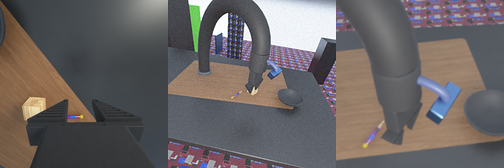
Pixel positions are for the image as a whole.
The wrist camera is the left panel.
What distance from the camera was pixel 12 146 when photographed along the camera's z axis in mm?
292

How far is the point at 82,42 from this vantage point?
199mm

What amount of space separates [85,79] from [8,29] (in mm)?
196

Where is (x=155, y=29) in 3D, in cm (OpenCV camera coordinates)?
(14.4, -11.1, 20.8)

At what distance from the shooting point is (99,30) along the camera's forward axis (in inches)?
7.68

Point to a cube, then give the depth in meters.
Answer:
(33,107), 0.196 meters

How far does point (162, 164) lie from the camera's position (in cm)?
40.1

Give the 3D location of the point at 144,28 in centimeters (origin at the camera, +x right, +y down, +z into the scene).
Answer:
(12.1, -11.3, 20.5)

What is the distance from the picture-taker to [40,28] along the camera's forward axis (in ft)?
0.587

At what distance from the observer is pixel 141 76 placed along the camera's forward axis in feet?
0.803

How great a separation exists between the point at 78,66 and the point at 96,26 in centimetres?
8.9

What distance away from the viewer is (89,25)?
18.9 cm

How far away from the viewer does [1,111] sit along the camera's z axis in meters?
0.237

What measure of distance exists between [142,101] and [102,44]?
195 mm

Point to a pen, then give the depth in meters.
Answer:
(75, 116), 0.259 meters
